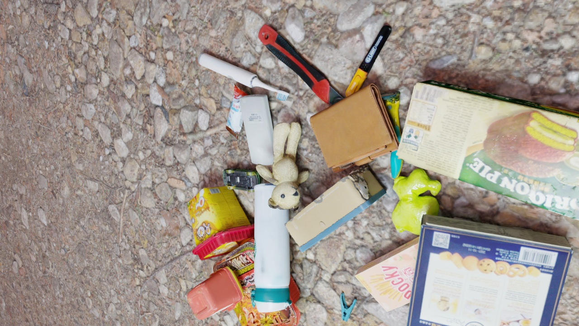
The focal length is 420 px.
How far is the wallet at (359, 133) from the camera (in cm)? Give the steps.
Edge pixels: (318, 143), (388, 115)
True size ≈ 11.9 cm
Size in the image = √((388 − 318)² + (143 − 115)²) = 75 px
Depth = focal length × true size ÷ size in the image = 420 × 11.9 ÷ 75 = 66.6 cm
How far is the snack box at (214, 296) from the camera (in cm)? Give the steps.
Edge pixels: (190, 308), (239, 282)
True size ≈ 10.7 cm
Size in the image = √((239 − 190)² + (308 − 282)²) = 55 px
Depth = focal length × true size ÷ size in the image = 420 × 10.7 ÷ 55 = 81.7 cm
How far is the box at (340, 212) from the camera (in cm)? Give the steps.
Edge pixels: (292, 238), (376, 177)
True size ≈ 17.5 cm
Size in the image = √((376 − 292)² + (238 − 177)²) = 104 px
Depth = focal length × true size ÷ size in the image = 420 × 17.5 ÷ 104 = 70.7 cm
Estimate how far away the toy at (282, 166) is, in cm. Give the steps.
Edge pixels: (280, 123), (295, 210)
True size ≈ 15.4 cm
Size in the image = √((295 − 280)² + (210 − 123)²) = 88 px
Depth = focal length × true size ÷ size in the image = 420 × 15.4 ÷ 88 = 73.5 cm
